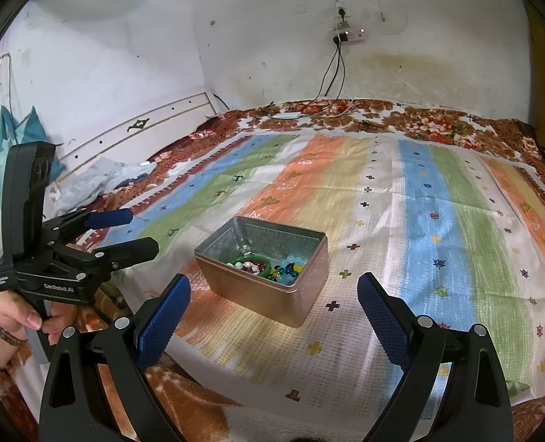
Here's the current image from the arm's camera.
1. How far is it from the white headboard seen at (135, 134) over to pixel (317, 228)? (Unit: cm) Answer in a sentence.
The real-world distance between the white headboard seen at (135, 134) and pixel (317, 228) is approximately 104.2 centimetres.
2. Next: pixel (312, 54) or pixel (411, 58), which is closer to the camera? Answer in a sentence.
Between pixel (411, 58) and pixel (312, 54), the nearer to the camera turns out to be pixel (411, 58).
3. Which sits further from the lens, the white headboard seen at (135, 134) or pixel (330, 264)? Answer in a sentence.
Looking at pixel (330, 264) and the white headboard seen at (135, 134), the one further back is the white headboard seen at (135, 134).
4. distance from camera to pixel (239, 345)? (Unit: cm) Answer in a sentence.
The estimated depth of pixel (239, 345) from the camera is 21.0 centimetres.
5. Seen from the camera, which is farther off, pixel (317, 228) or pixel (219, 218)? Answer in a sentence.
Comparing pixel (317, 228) with pixel (219, 218), the object at greater depth is pixel (219, 218).
